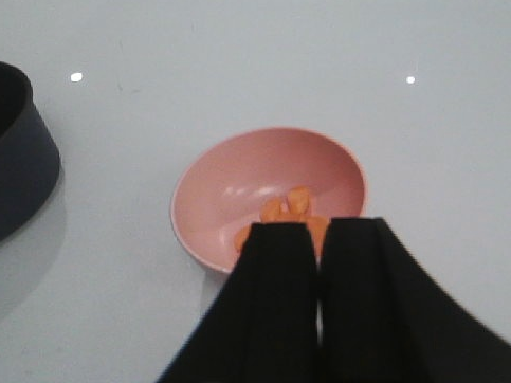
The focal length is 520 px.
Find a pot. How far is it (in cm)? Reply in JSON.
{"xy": [2, 162], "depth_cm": 38.2}
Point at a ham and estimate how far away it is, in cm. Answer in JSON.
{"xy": [293, 204], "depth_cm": 40.6}
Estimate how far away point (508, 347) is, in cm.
7.1
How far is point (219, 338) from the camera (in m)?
0.079
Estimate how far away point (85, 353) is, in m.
0.343
